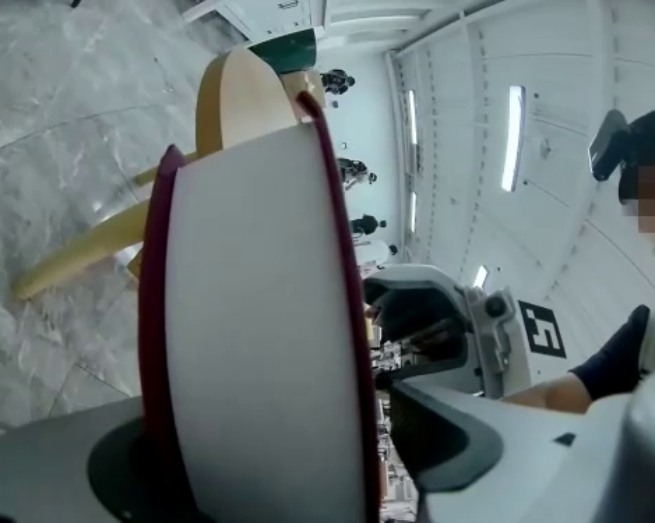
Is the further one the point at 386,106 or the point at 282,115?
the point at 386,106

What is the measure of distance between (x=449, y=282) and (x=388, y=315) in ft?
0.20

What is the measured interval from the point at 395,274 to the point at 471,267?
4445 millimetres

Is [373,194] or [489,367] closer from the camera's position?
[489,367]

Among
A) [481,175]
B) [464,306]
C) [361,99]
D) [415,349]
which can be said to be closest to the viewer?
[464,306]

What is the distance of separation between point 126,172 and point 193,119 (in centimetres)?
49.4

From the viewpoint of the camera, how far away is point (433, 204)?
479.6cm

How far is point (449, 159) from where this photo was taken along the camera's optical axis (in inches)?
148.20

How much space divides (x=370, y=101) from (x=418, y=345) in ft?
19.52

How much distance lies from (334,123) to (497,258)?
4.56 metres

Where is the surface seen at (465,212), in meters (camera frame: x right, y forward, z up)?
(2.398, 3.389, 0.877)

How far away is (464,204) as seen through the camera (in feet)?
11.58

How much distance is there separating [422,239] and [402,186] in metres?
1.54

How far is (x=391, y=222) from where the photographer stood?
20.335 feet

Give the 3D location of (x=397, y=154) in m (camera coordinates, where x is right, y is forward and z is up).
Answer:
(1.833, 5.204, 2.798)

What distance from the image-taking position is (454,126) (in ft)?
10.72

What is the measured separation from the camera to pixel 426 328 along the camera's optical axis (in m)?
0.19

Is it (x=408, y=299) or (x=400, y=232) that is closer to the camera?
(x=408, y=299)

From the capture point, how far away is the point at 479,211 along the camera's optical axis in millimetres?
3192

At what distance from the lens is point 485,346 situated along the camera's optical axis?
0.14 m

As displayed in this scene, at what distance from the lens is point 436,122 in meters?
3.79

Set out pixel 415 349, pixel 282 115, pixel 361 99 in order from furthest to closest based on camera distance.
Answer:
1. pixel 361 99
2. pixel 282 115
3. pixel 415 349

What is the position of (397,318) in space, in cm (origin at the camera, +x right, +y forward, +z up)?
(6.7, 19.2, -5.3)
